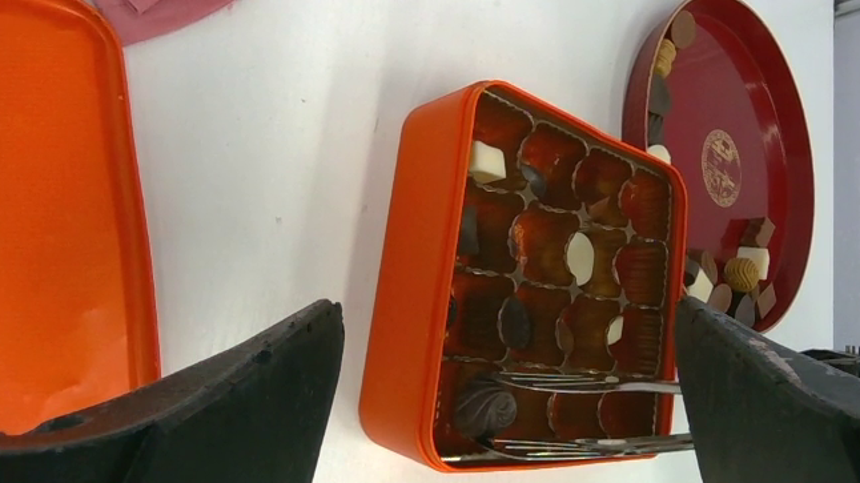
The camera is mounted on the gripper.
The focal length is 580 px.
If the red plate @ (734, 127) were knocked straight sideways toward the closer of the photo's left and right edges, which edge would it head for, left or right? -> right
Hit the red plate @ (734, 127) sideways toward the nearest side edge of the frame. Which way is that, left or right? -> right
